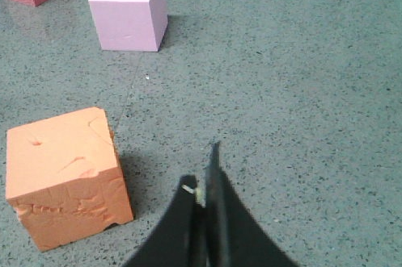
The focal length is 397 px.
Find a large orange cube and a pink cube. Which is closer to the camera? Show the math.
Large orange cube: at (67, 175), depth ≈ 23.3 cm
Pink cube: at (128, 12), depth ≈ 40.0 cm
Depths: 23.3 < 40.0
Closer: large orange cube
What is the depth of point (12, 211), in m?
0.287
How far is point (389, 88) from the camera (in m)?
0.363
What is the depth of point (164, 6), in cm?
44.7
